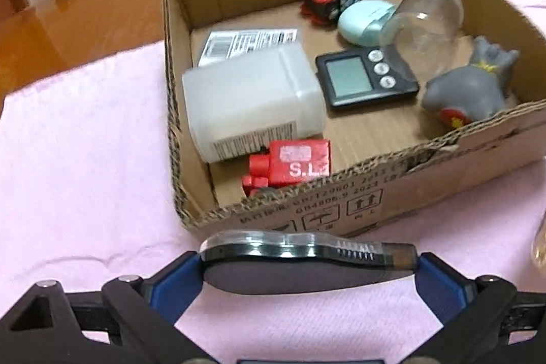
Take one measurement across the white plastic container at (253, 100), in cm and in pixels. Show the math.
Real size ≈ 6.4 cm
Edges: (241, 54), (265, 147)
Apparent size = √((265 − 241)² + (147 − 54)²) = 96 px
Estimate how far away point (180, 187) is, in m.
0.174
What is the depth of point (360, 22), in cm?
29.9
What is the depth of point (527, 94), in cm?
25.5
